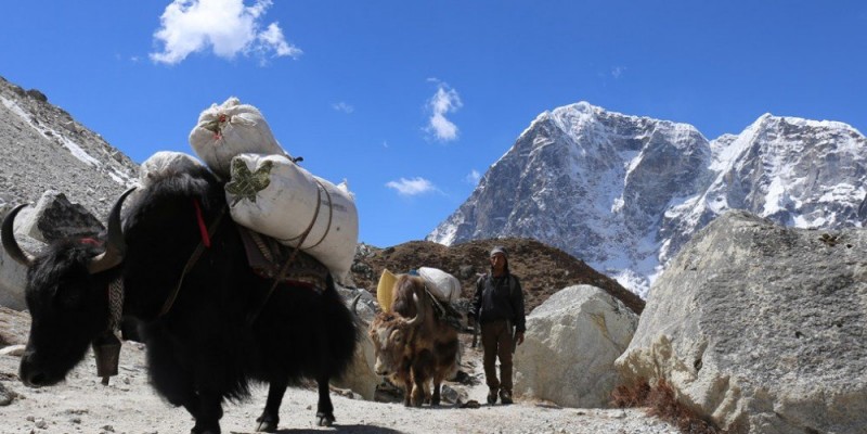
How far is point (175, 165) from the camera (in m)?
4.83
